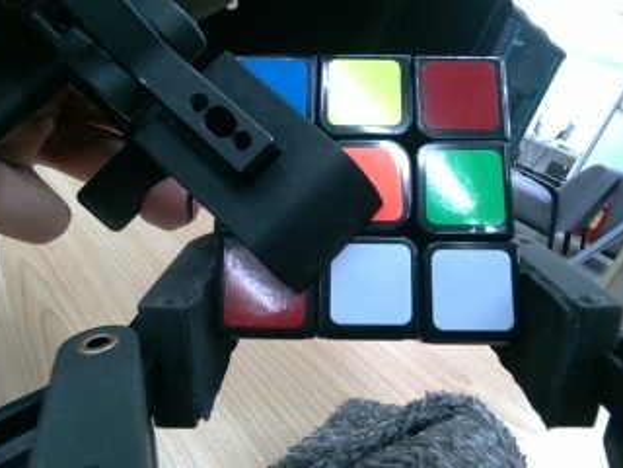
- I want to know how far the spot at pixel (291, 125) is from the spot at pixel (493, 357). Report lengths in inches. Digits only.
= 12.8
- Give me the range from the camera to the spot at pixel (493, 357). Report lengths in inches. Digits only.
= 13.2
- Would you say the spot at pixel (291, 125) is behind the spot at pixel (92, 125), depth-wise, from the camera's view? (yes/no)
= No.
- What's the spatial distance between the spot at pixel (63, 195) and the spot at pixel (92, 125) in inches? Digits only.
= 9.4
